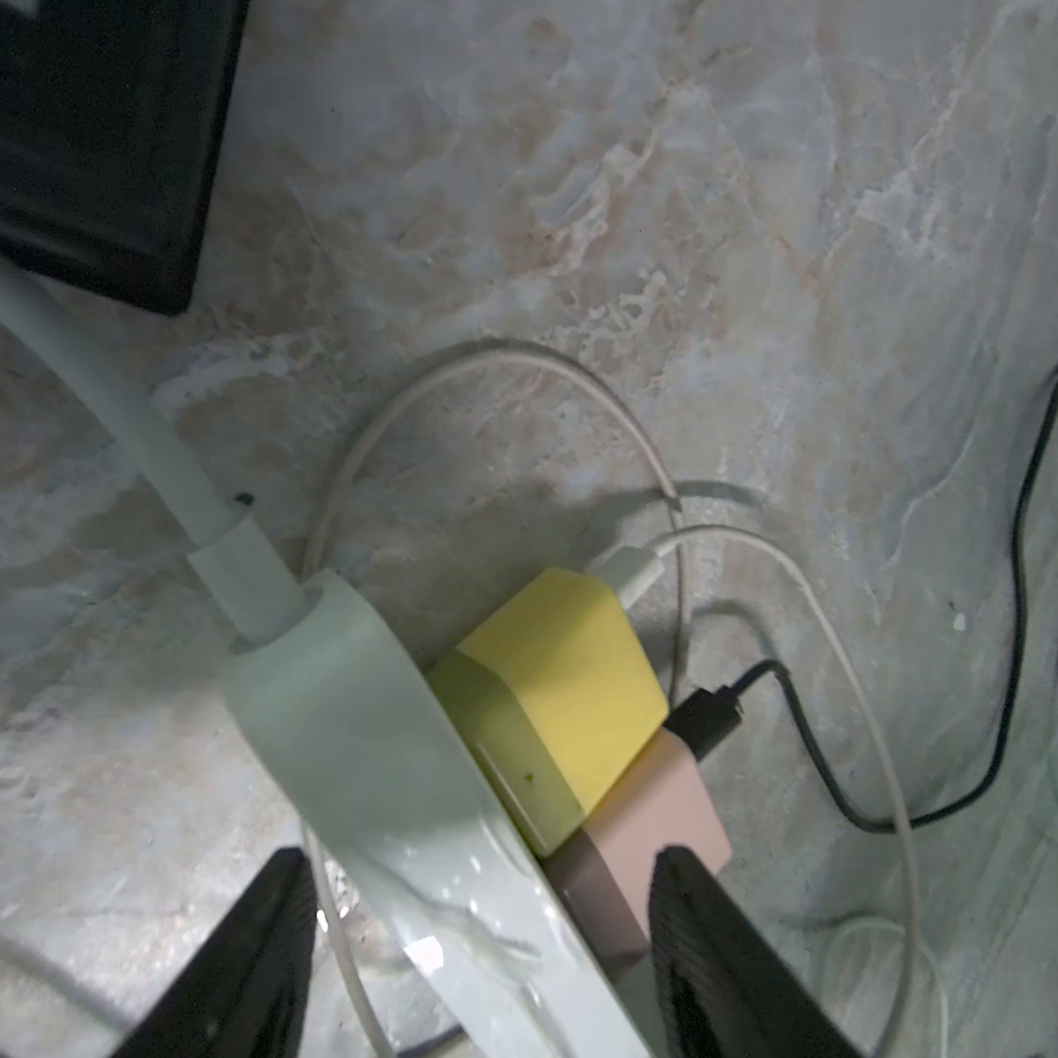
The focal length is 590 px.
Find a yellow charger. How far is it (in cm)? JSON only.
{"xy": [550, 696], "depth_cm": 12.3}
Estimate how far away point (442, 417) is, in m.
0.138
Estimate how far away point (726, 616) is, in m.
0.183
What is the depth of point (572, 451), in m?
0.154
